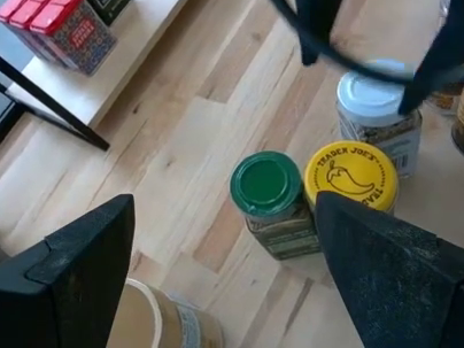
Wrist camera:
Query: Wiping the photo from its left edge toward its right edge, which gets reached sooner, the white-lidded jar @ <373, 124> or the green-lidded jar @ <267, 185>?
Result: The green-lidded jar.
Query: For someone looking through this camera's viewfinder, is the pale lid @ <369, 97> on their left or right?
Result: Right.
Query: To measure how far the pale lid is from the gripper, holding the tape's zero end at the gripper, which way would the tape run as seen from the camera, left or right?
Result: Right.
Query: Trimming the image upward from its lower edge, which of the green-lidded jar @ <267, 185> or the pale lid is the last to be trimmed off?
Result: The pale lid.
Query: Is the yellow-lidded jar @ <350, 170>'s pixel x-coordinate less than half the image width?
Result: No.
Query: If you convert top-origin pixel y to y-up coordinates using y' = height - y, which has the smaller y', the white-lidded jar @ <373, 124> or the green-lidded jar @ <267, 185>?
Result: The green-lidded jar.
